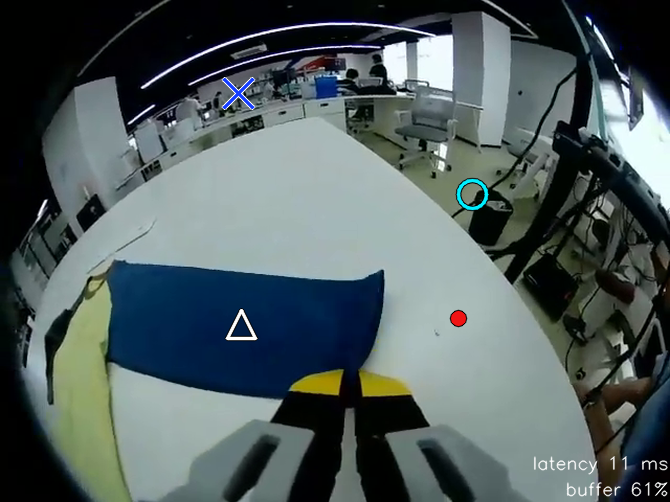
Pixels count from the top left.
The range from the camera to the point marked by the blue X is 387.6 centimeters.
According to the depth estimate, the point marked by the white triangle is 15.9 centimeters from the camera.
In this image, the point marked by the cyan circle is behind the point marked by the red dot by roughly 153.8 centimeters.
